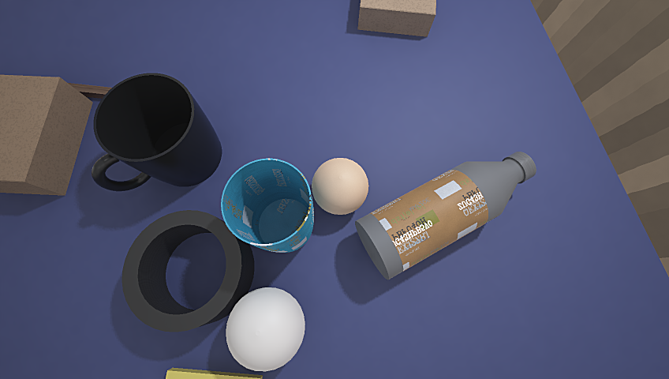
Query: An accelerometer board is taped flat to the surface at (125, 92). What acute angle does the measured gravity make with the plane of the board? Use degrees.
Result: 0
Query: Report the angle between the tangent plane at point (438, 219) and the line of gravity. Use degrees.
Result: 79
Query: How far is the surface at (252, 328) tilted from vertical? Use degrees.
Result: 81
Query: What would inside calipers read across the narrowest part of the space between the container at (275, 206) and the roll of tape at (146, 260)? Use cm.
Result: 1
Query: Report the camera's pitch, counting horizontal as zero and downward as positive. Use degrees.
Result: 73
